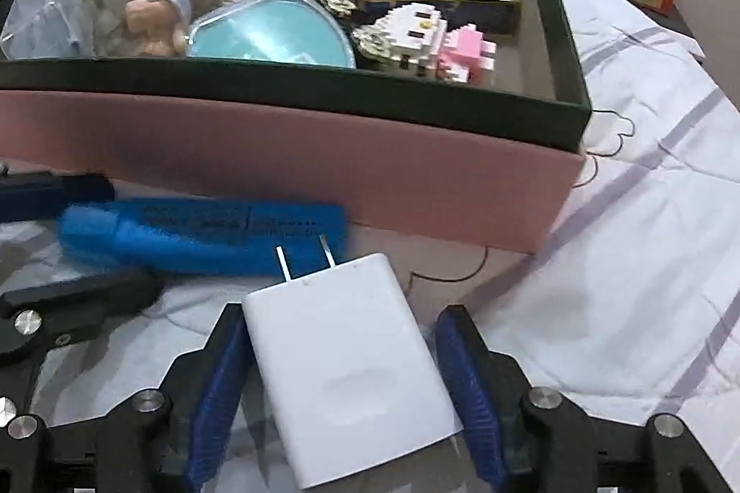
Q: Does the white charger have a width larger than 19 mm?
a. Yes b. No
A: a
Q: Quick one: the white charger or the little block animal, which is farther out from the camera?
a. the white charger b. the little block animal
A: b
Q: I'd like the distance from the camera to the bed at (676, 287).
a. 119 mm b. 229 mm
A: a
